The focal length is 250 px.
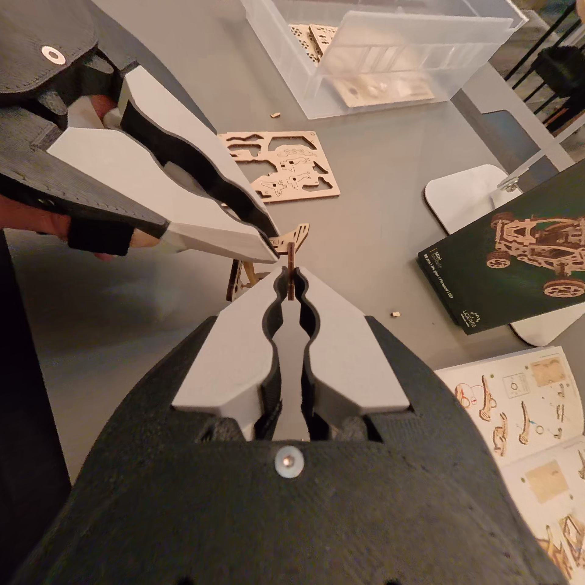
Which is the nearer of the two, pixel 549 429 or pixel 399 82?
pixel 549 429

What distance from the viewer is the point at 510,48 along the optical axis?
220.9 centimetres

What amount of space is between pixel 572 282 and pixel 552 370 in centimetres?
11.3

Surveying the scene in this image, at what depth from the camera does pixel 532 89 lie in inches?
77.69

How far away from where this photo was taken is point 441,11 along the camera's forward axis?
0.361 m

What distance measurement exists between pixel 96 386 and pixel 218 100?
0.302 metres

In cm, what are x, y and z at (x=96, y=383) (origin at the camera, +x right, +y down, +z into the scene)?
(-13.2, 6.1, 16.6)

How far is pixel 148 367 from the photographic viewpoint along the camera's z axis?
0.176 metres

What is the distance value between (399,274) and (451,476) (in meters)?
0.227

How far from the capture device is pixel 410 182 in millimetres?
306

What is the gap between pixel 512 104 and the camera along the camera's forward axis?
43.8 centimetres

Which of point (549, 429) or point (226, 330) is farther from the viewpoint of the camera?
point (549, 429)

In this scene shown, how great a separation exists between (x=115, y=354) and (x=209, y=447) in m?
0.163

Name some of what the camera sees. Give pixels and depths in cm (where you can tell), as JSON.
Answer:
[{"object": "clear bin", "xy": [380, 57]}, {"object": "strip", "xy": [291, 267]}, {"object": "plywood parts sheet", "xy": [285, 168], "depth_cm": 26.2}, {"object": "dark model box", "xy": [512, 269], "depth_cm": 20.5}, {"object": "open instruction booklet", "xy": [522, 427], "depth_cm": 22.0}]

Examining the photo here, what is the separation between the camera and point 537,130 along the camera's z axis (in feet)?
1.410

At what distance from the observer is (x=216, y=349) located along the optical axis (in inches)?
3.13

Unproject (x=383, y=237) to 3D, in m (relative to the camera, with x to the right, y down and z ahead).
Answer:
(0.099, -0.060, 0.268)

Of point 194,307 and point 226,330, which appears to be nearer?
point 226,330
